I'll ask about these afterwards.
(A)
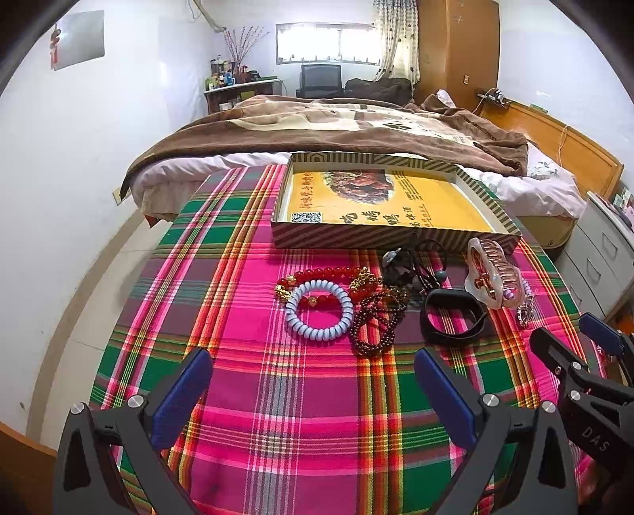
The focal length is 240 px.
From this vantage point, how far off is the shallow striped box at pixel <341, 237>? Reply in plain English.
Measured from the camera, the shallow striped box at pixel <341, 237> is 25.1 cm away.
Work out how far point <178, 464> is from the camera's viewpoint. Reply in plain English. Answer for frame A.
Relative to the camera, point <178, 464> sits at a depth of 11.3 cm.
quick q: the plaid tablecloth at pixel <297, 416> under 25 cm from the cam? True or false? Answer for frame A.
True
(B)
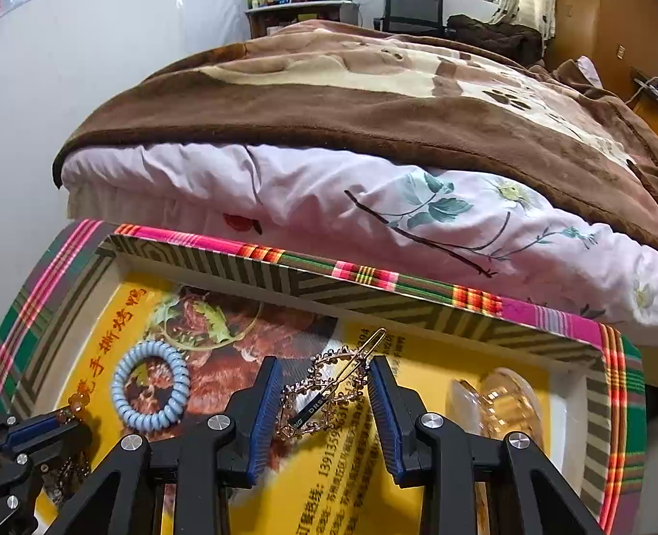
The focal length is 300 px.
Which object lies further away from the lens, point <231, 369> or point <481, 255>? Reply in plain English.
When point <231, 369> and point <481, 255> are compared by camera distance, the farther is point <481, 255>.
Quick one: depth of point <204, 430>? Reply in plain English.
Point <204, 430> appears at a camera distance of 6.8 cm.
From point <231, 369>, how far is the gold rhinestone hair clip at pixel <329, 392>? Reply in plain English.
The segment joining point <231, 369> and the gold rhinestone hair clip at pixel <329, 392> has a length of 5.3 cm.
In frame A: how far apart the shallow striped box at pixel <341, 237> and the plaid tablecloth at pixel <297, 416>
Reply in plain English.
The Euclidean distance from the shallow striped box at pixel <341, 237> to the plaid tablecloth at pixel <297, 416> measures 17.6 cm.
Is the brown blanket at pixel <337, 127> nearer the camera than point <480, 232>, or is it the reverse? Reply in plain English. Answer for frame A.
From the camera's viewpoint, the closer of the brown blanket at pixel <337, 127> and point <480, 232> is point <480, 232>.
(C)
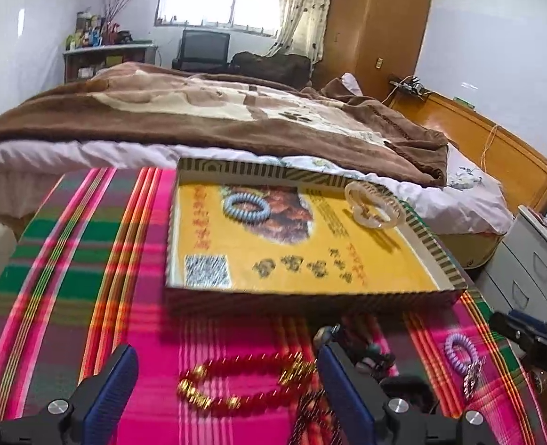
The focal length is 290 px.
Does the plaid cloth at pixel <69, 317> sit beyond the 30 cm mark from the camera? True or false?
False
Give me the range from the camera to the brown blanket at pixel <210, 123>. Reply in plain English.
From the look of it, the brown blanket at pixel <210, 123> is 76.3 cm from the camera.
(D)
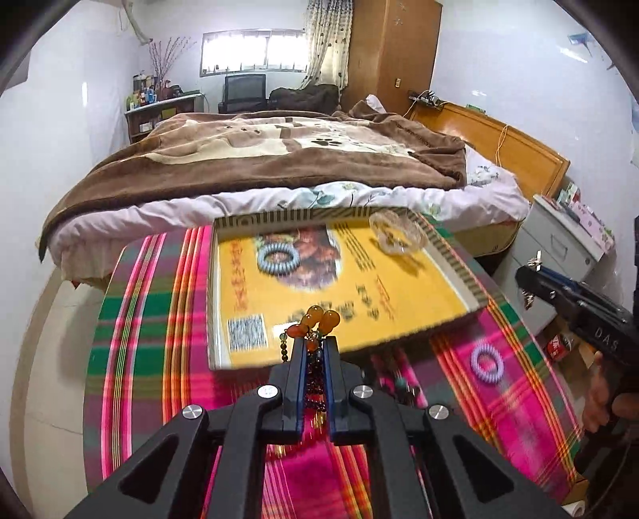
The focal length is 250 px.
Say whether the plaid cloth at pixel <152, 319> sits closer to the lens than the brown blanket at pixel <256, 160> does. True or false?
True
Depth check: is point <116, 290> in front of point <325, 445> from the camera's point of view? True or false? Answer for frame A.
False
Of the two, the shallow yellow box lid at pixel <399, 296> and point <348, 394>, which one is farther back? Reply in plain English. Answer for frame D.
Comparing point <348, 394> and the shallow yellow box lid at pixel <399, 296>, the more distant object is the shallow yellow box lid at pixel <399, 296>.
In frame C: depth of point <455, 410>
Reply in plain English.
From where the picture was taken, point <455, 410> is about 18.1 cm away.
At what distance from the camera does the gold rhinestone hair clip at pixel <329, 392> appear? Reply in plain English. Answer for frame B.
Relative to the camera, the gold rhinestone hair clip at pixel <329, 392> sits at a depth of 13.3 cm.
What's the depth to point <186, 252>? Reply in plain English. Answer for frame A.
The depth of point <186, 252> is 26.7 cm.
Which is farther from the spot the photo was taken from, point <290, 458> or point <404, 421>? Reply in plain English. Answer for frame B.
Between point <290, 458> and point <404, 421>, the object deeper in the scene is point <290, 458>.
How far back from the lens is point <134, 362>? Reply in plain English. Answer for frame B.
Along the camera's viewing axis, point <134, 362> is 14.0 cm out.
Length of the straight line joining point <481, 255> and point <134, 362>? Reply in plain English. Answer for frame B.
distance from point <481, 255> to point <134, 362> is roughly 33.1 cm
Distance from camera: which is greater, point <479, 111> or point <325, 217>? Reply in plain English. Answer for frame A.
Of point <479, 111> and point <325, 217>, the one sitting further away is point <479, 111>.
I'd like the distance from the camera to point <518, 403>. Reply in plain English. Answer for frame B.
From where the picture was taken, point <518, 403> is about 8.6 cm away.
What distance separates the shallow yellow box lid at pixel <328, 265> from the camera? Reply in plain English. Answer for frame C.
In camera coordinates, the shallow yellow box lid at pixel <328, 265> has a depth of 29.4 cm.
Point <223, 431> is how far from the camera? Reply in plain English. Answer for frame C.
The scene depth at point <223, 431> is 13.9 cm.
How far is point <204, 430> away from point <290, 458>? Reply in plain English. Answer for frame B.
Measured in 3D, the distance from point <204, 430> to point <290, 458> is 6.4 cm.
